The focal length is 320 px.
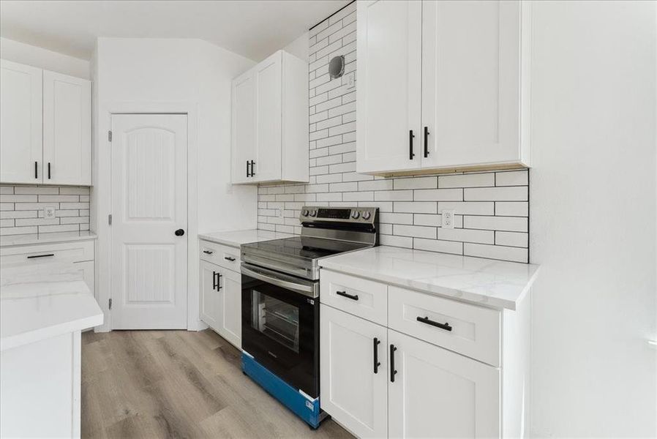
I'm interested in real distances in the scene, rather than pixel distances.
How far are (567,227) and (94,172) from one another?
3.73m

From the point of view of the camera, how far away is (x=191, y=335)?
9.45ft

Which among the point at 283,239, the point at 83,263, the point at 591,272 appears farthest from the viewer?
the point at 83,263

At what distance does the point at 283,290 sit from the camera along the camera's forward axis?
6.09 feet

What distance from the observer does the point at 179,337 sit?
2830 mm

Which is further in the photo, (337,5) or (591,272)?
(337,5)

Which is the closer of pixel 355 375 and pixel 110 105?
pixel 355 375

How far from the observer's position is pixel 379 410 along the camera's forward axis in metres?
1.43

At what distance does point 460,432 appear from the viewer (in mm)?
1163

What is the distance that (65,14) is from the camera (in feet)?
8.45

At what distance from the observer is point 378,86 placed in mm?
1751

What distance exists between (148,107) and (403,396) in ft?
10.1

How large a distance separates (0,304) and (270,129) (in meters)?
2.04

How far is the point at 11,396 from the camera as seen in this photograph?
844 millimetres

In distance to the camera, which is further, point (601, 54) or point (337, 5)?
point (337, 5)

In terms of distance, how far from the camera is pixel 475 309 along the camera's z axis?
1102 mm

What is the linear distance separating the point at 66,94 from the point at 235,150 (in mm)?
1609

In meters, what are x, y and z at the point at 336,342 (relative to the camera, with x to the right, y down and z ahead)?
(0.04, 0.62, 1.61)

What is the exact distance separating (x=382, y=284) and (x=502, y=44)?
3.64 ft

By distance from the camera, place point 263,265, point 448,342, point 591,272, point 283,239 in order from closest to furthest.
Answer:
point 448,342 < point 591,272 < point 263,265 < point 283,239

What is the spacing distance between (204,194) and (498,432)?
2789mm

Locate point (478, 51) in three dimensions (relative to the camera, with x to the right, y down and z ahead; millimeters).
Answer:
(646, -725, 1383)

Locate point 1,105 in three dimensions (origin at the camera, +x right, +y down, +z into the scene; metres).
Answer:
(-2.73, -0.95, 2.68)
